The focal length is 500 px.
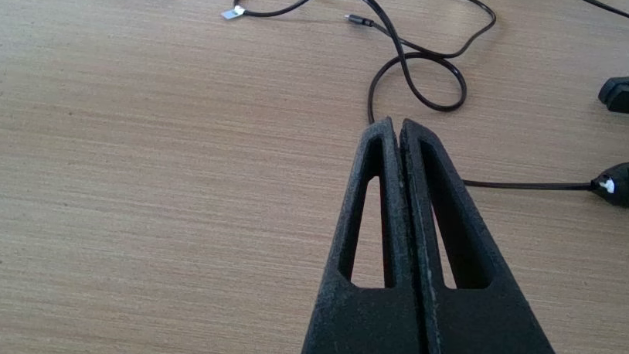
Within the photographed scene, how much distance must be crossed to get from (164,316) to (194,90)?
163 mm

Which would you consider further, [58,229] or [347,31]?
[347,31]

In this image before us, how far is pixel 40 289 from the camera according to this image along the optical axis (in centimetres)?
26.1

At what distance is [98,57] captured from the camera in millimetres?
372

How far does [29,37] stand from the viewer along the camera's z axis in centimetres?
38.4

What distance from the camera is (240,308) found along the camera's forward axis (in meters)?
0.256

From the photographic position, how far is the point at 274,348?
0.244 metres

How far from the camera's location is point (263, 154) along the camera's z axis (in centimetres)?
31.9

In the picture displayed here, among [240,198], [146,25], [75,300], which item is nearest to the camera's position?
[75,300]

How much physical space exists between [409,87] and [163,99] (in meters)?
0.172

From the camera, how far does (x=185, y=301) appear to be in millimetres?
258

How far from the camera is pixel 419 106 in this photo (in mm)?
353

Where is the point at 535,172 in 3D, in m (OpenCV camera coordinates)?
(0.146, -0.003, 0.320)

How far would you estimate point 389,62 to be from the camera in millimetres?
375

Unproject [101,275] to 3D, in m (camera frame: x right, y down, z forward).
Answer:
(-0.107, 0.049, 0.267)

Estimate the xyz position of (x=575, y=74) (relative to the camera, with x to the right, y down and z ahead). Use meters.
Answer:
(0.210, -0.082, 0.384)

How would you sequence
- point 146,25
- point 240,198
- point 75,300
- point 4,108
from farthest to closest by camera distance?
point 146,25 > point 4,108 > point 240,198 > point 75,300

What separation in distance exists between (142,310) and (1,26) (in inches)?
10.57

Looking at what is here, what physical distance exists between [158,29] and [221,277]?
0.222 meters

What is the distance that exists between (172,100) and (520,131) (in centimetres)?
24.1

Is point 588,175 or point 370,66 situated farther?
point 370,66

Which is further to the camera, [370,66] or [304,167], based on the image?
[370,66]

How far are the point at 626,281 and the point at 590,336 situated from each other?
0.045m
